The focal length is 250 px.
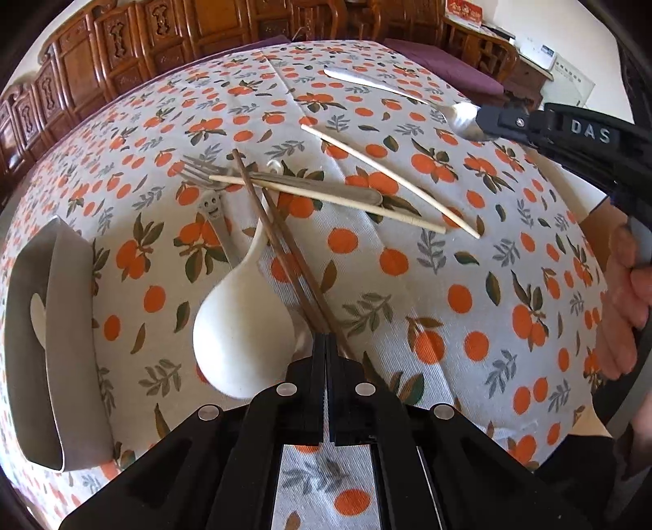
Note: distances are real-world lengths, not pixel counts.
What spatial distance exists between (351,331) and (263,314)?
58 millimetres

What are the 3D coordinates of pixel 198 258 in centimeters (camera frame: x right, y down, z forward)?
(-9.1, -1.3, 16.3)

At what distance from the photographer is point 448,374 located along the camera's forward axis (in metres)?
0.136

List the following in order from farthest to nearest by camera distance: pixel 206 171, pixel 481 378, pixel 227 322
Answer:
pixel 206 171, pixel 481 378, pixel 227 322

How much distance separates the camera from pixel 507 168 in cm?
22.2

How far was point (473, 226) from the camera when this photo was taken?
18.1cm

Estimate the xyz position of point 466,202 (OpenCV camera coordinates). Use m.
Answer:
(0.126, -0.067, 0.192)

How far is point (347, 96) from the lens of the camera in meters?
0.258

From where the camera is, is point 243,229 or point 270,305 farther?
point 243,229

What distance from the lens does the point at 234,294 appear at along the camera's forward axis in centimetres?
11.1

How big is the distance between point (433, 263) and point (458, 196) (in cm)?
8.1

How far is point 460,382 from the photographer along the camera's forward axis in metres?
0.133

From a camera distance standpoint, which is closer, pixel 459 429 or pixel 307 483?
pixel 459 429

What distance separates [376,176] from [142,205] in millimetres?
217

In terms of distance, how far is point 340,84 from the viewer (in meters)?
0.276

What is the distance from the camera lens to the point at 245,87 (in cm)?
27.4

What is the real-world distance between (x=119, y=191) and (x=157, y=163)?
0.053m

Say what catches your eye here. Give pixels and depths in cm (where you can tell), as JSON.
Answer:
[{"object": "white ladle", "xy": [245, 326], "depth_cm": 10.7}, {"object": "pale chopstick", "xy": [326, 197], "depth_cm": 18.0}, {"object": "fork", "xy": [204, 173], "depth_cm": 19.7}, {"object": "orange-print tablecloth", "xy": [469, 261], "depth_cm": 16.8}, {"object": "metal spoon", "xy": [461, 114], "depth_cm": 12.9}, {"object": "grey organizer tray", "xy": [53, 367]}]
